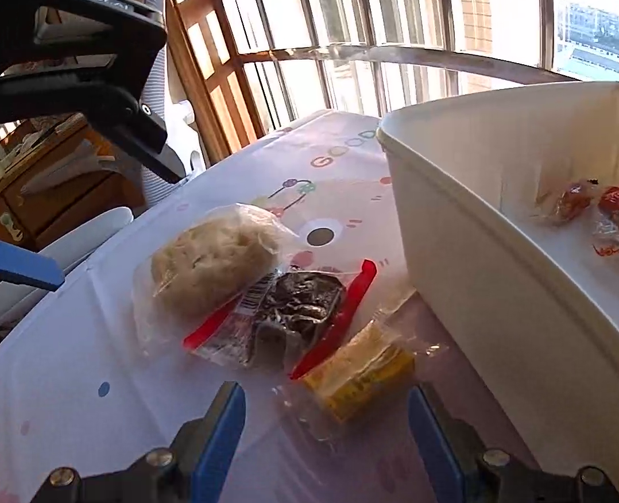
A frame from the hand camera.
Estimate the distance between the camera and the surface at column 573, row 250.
17.4 centimetres
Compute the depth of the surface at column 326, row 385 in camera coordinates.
13.9 centimetres
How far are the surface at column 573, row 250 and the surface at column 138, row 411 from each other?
28.0 centimetres
